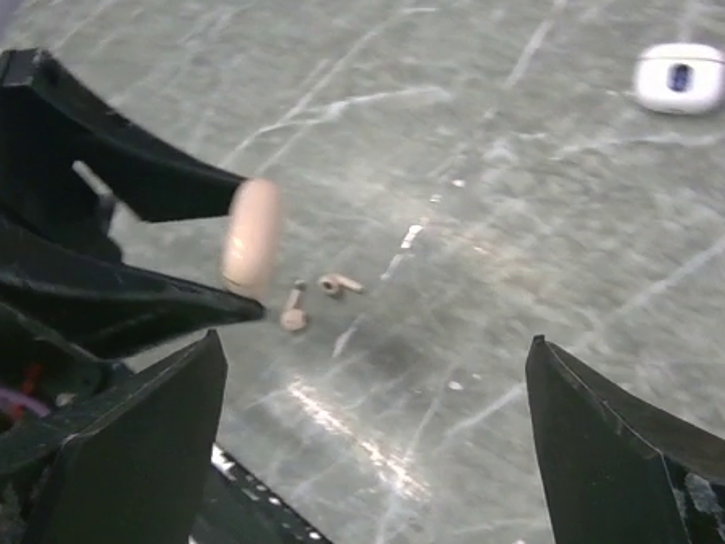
Operator: Along the viewing direction, how far away is the point at (708, 375)?
Robot: I'd estimate 14.4 inches.
Operator: Along the viewing direction, how far away is the point at (49, 129)?
Robot: I'd estimate 10.8 inches.
Operator: Along the viewing direction, how far away is the point at (624, 290)?
Robot: I'd estimate 15.5 inches.
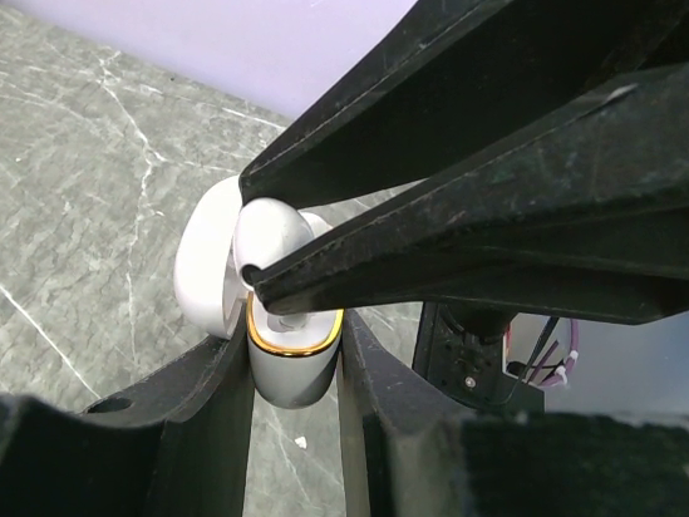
Operator: Along the viewing direction, how far away is the point at (505, 276)?
Robot: I'd estimate 3.5 inches.
Operator: Along the viewing direction, how far away is the point at (208, 364)?
Robot: I'd estimate 3.8 inches.
Operator: Along the viewing direction, how far away is the point at (387, 152)?
Robot: I'd estimate 3.3 inches.
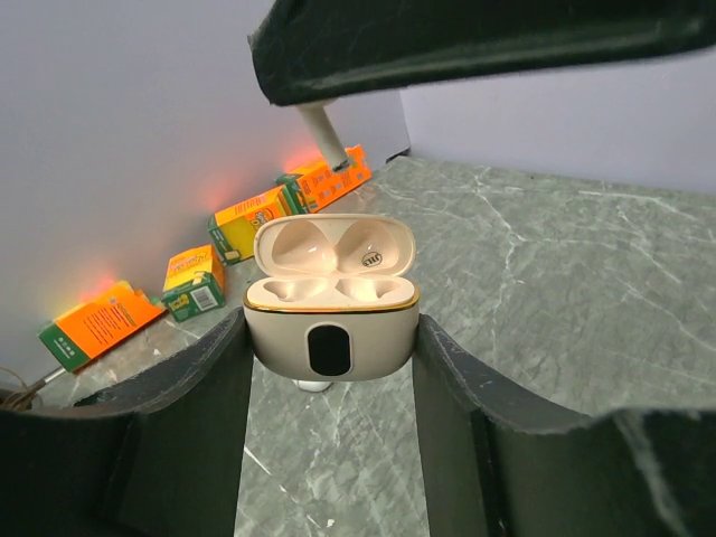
Operator: Along the viewing direction, how far away is the point at (191, 373)?
Robot: I'd estimate 3.6 inches.
Operator: Along the viewing direction, how far away is the point at (528, 124)?
Robot: I'd estimate 28.6 inches.
Operator: Along the viewing direction, how far away is the point at (370, 223)?
Robot: I'd estimate 5.7 inches.
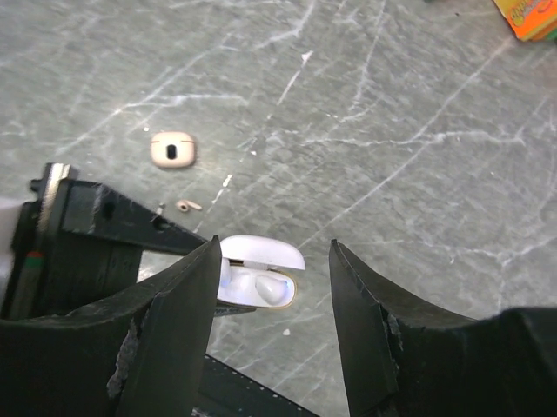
Operator: Along the viewing direction, how far away is the point at (16, 217)?
Robot: I'd estimate 5.1 inches.
Operator: Along the viewing direction, how far away is the point at (54, 129)?
Robot: I'd estimate 16.8 inches.
Operator: Along the viewing direction, how far away is the point at (83, 298)?
Robot: I'd estimate 6.1 inches.
